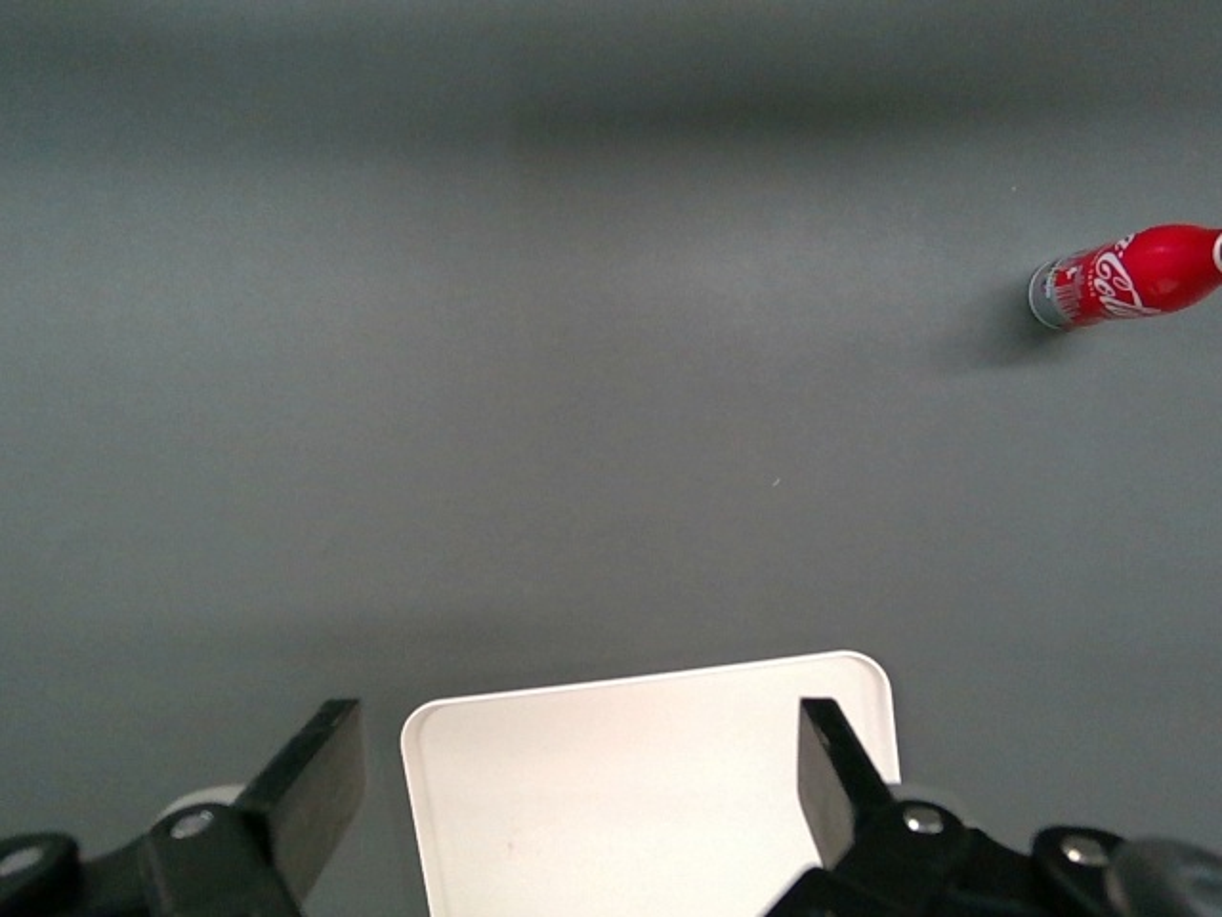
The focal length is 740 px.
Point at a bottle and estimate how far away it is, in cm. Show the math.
Position in the image: (1165, 268)
Edge pixels: (1120, 240), (1133, 315)
Size in the image = sqrt((1133 - 1120)^2 + (315 - 240)^2) = 76 px
True size ≈ 4.5 cm
Distance = focal length * true size / size in the image = 740 * 4.5 / 76 = 43.8 cm
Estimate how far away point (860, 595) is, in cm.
55.1
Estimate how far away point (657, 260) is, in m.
0.53
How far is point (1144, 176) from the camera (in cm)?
51.6
